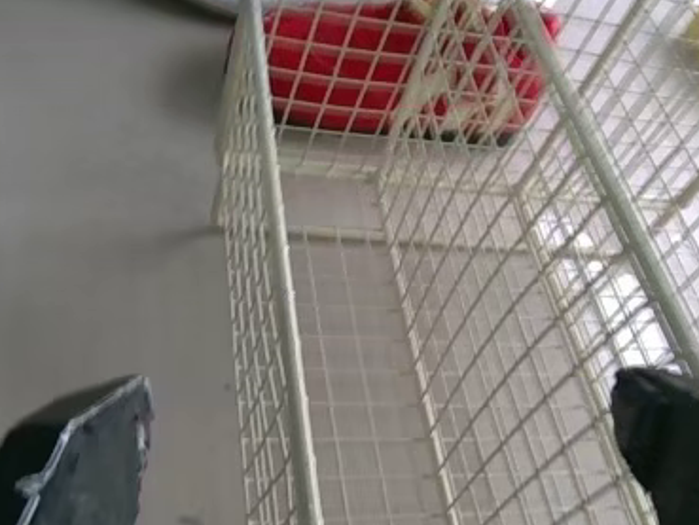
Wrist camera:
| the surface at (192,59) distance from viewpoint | 34.7 centimeters |
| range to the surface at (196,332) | 25.9 centimeters |
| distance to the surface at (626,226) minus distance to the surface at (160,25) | -19.4 centimeters |
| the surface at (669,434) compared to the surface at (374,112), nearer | The surface at (669,434) |
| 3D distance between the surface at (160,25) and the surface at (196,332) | 17.1 centimeters |
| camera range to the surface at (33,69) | 31.7 centimeters |
